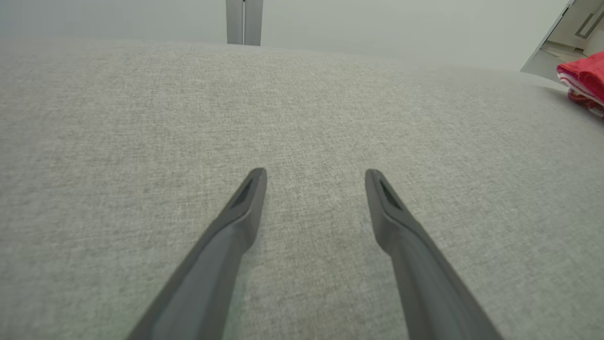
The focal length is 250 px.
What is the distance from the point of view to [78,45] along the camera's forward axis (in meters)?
0.194

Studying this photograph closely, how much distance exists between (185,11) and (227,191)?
52.5 cm

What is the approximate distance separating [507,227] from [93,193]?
0.640ft

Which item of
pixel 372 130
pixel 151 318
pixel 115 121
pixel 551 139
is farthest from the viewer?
pixel 551 139

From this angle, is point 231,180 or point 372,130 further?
point 372,130

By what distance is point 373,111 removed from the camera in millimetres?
183

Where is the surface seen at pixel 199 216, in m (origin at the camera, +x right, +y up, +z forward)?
(-0.041, -0.019, 0.100)

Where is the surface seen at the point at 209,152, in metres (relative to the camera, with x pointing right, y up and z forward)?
(-0.047, 0.009, 0.126)

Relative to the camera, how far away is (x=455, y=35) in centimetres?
67.0

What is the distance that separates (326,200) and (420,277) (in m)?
0.058

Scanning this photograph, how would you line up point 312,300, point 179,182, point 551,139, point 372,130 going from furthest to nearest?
1. point 551,139
2. point 372,130
3. point 179,182
4. point 312,300

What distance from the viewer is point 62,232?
87mm

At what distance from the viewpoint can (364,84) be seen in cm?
21.9

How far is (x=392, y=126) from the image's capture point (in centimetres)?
17.1

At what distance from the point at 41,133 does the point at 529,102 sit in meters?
0.437

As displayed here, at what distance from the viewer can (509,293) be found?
3.92 inches

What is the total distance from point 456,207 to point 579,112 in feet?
1.142

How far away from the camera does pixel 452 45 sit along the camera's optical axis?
2.266 feet

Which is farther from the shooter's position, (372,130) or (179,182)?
(372,130)

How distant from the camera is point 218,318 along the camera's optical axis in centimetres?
6.3

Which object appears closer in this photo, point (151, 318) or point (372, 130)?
point (151, 318)

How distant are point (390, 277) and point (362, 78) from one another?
0.187 meters

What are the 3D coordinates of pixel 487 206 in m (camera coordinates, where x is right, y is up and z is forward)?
(0.103, -0.020, 0.132)
